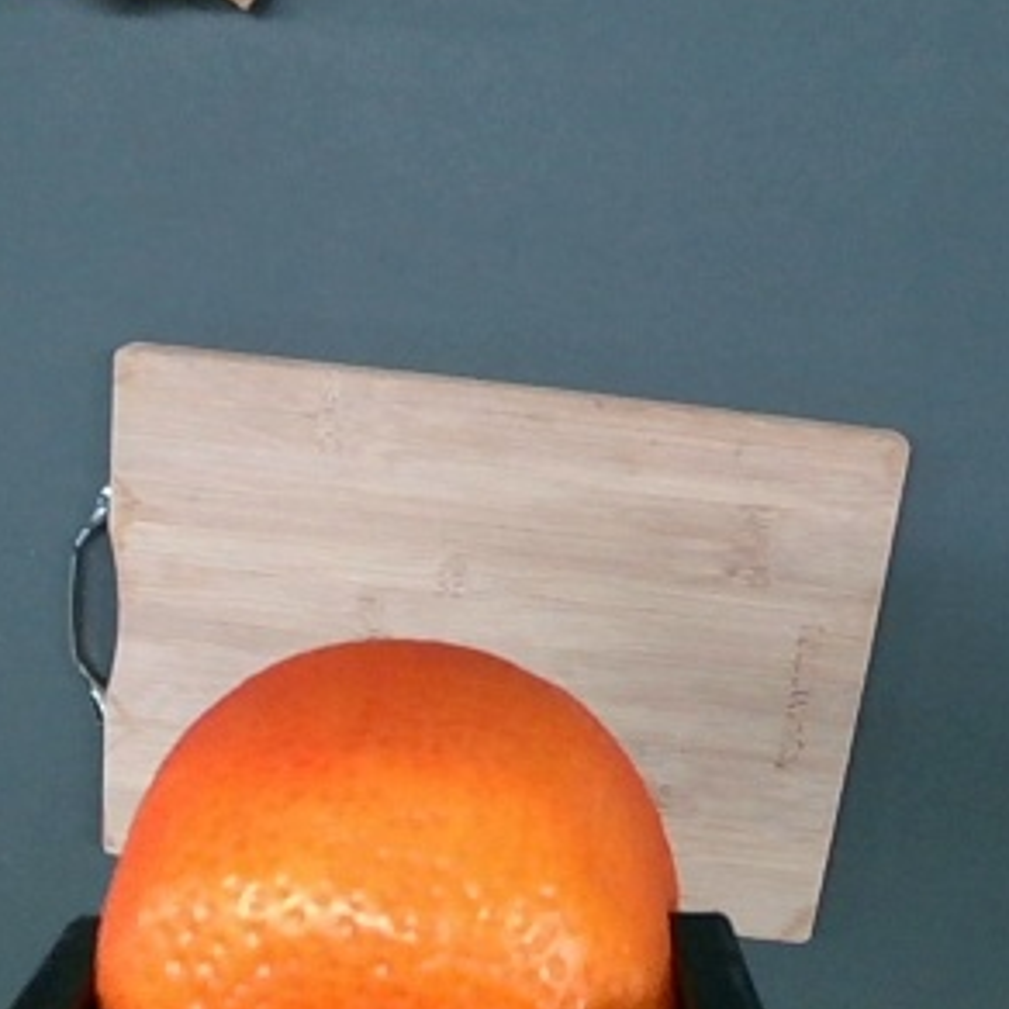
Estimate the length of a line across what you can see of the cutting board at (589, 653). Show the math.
Real size ~ 32.4 cm
Endpoints: (120, 592), (863, 689)
Apparent size = sqrt((863 - 120)**2 + (689 - 592)**2) = 749 px
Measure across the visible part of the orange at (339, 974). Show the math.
Real size ~ 5.8 cm
Endpoints: (98, 974), (668, 974)
Apparent size = 668 - 98 = 570 px
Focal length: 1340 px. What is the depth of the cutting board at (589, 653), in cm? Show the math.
Distance = focal length * real size / apparent size = 1340 * 32.4 / 749 = 58.0 cm
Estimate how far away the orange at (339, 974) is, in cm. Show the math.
Distance = focal length * real size / apparent size = 1340 * 5.8 / 570 = 13.6 cm
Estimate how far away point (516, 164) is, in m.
0.54
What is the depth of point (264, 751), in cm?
13.9
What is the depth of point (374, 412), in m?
0.56
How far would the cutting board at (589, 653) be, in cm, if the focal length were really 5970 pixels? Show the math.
Distance = focal length * real size / apparent size = 5970 * 32.4 / 749 = 258.2 cm
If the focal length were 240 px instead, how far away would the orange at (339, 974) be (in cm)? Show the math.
Distance = focal length * real size / apparent size = 240 * 5.8 / 570 = 2.4 cm
